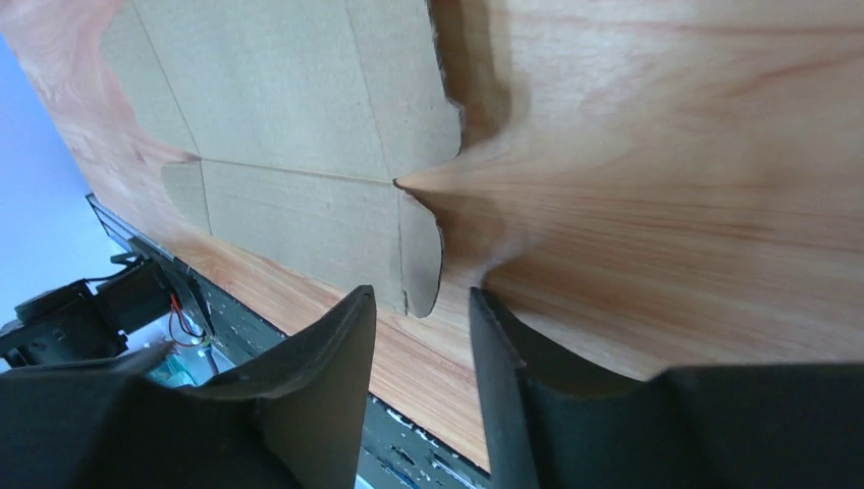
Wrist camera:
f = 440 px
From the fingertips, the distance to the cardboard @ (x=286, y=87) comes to 0.09 meters.
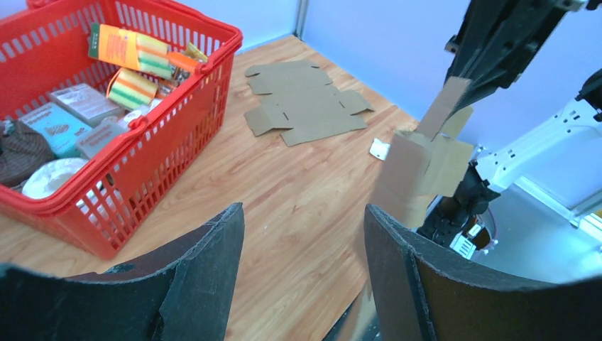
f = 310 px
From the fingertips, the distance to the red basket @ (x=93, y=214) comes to 0.38 meters.
